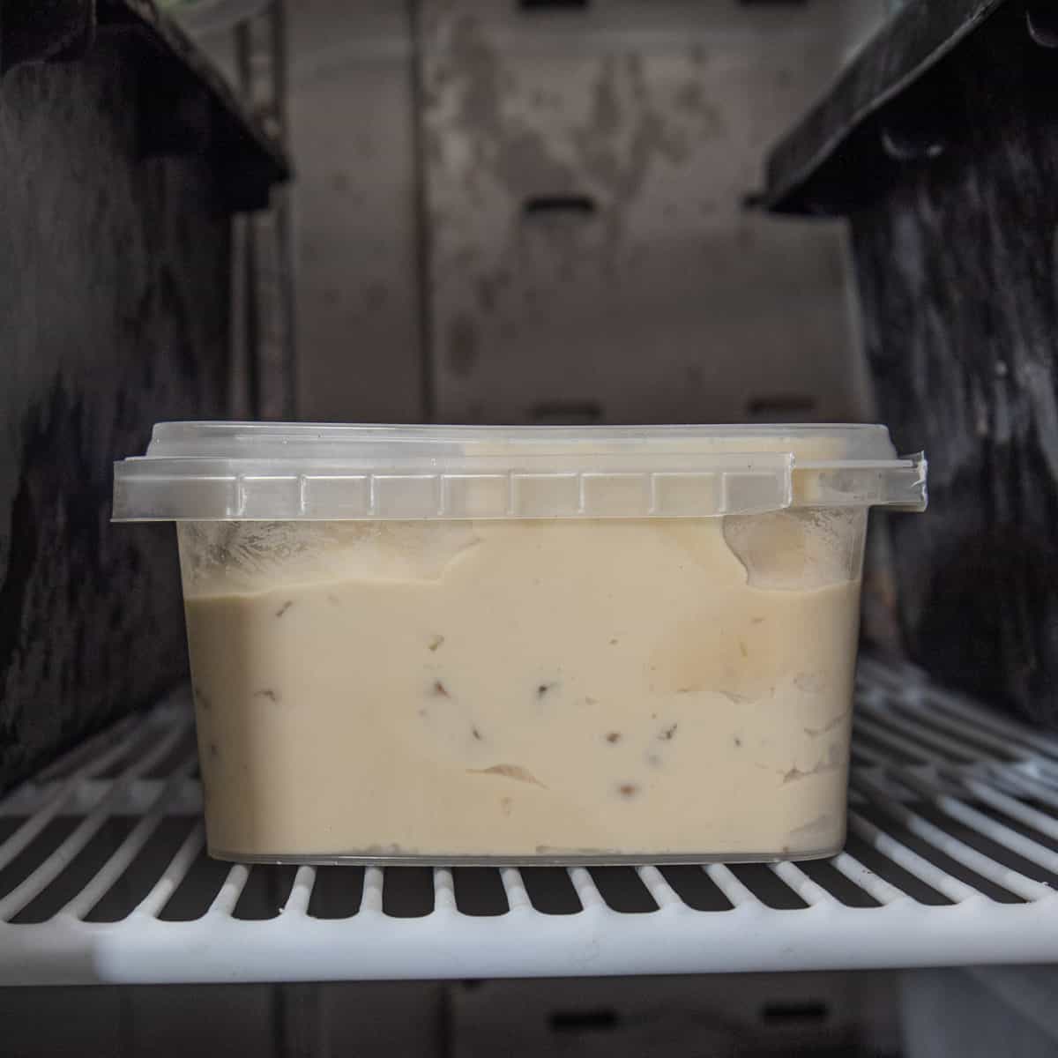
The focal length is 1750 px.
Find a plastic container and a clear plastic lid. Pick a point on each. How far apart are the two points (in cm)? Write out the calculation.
Plastic container: at (520, 633), depth ≈ 29.8 cm
Clear plastic lid: at (507, 473), depth ≈ 29.4 cm
Gap across the image ≈ 2.7 cm
Depth gap = 29.8 − 29.4 = 0.4 cm
Distance = √(gap across the image² + depth gap²) = √(2.7² + 0.4²) = 2.7 cm
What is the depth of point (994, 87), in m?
0.336
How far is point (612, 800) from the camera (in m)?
0.303
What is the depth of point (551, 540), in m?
0.297
